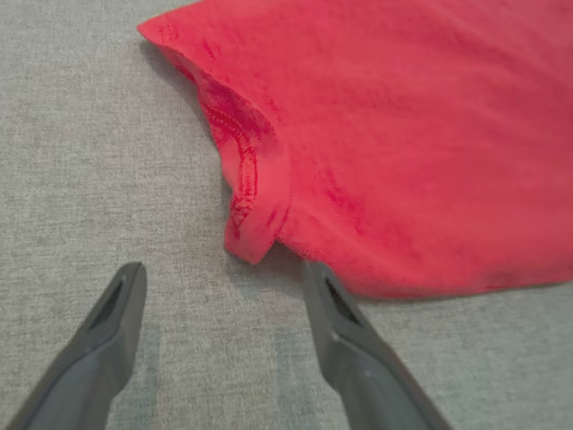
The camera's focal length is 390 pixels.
Find the distance between the spot at (78, 6) and the camera.

215 mm

whether the spot at (118, 322) is farther from the viewer than the spot at (360, 118)
Yes or no?

no

Give me the range from the camera to the spot at (202, 232).

148 mm

Depth-wise, which is further back, the spot at (158, 334) or the spot at (121, 122)?

the spot at (121, 122)

In the actual world, the spot at (118, 322) is how far from the spot at (78, 6)?

215 mm

